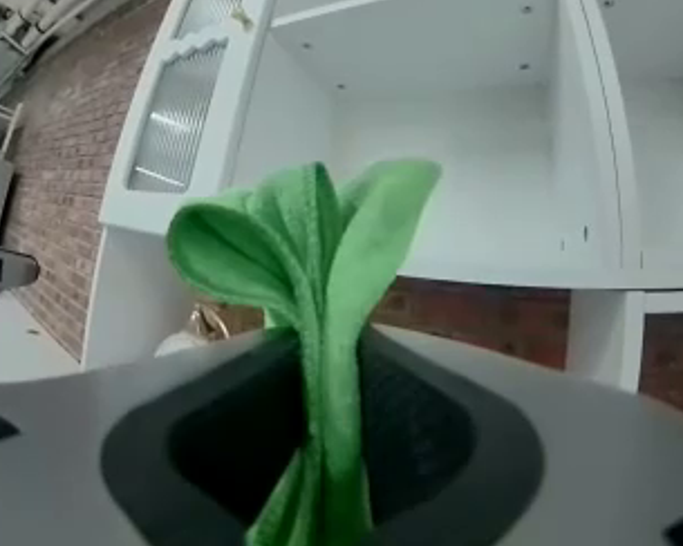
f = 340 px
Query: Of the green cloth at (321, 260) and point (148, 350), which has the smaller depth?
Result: green cloth at (321, 260)
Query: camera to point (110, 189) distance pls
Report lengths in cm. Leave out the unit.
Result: 49.5
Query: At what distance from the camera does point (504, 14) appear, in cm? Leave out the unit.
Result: 30.9
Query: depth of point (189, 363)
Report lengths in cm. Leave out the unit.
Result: 8.2
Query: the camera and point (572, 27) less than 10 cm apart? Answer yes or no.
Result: no
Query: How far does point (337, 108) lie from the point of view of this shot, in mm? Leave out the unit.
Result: 593
